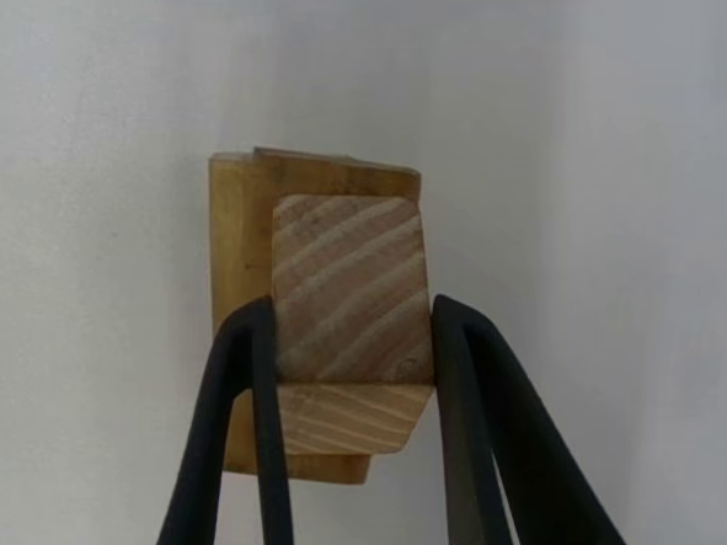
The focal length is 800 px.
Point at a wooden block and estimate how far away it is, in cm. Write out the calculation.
Pixel: (348, 272)
Edges: (351, 196), (351, 381)
Size in pixels = 381 - 196 = 185 px
True size ~ 3.0 cm
Depth = focal length * true size / size in pixels = 800 * 3.0 / 185 = 13.0 cm
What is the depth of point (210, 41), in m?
0.166
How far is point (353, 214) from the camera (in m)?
0.125
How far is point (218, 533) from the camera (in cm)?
20.3
